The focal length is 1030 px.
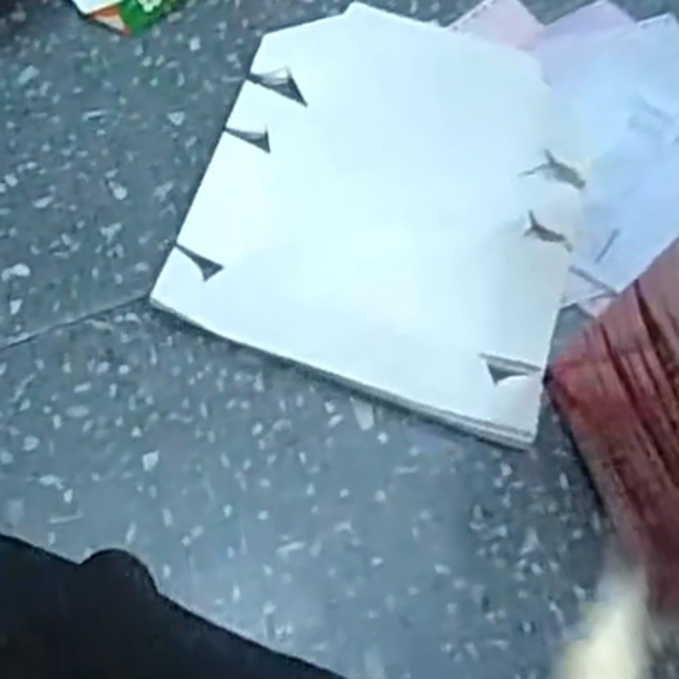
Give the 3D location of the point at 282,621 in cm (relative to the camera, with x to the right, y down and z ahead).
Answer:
(-4.0, 18.0, 71.3)

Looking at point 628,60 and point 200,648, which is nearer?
point 200,648

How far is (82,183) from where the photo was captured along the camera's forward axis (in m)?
0.818

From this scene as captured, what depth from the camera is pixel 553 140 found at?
88.8 centimetres

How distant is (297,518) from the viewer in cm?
74.1

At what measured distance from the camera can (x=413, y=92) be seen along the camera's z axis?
89.3 centimetres

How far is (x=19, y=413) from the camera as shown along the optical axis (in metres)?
0.736

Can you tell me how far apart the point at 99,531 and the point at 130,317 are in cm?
15.7

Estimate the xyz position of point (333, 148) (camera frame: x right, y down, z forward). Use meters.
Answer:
(-0.005, -0.162, 0.863)

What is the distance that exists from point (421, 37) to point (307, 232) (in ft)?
0.757

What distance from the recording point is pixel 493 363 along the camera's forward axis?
0.802 meters

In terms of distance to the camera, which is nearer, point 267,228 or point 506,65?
point 267,228

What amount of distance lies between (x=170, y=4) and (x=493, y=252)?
36.5 centimetres

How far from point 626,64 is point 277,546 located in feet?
1.786

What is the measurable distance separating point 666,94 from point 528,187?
184 mm

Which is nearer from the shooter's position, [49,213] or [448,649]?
[448,649]

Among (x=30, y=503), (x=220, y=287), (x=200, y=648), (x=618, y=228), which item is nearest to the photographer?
(x=200, y=648)

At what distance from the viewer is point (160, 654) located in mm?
536

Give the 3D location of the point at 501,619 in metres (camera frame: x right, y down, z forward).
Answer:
(0.103, 0.179, 0.731)

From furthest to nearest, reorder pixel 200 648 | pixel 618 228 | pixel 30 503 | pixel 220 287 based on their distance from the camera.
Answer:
pixel 618 228, pixel 220 287, pixel 30 503, pixel 200 648

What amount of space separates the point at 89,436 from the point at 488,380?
0.966ft

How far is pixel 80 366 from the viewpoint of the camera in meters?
0.759

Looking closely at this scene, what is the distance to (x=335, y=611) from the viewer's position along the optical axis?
720mm
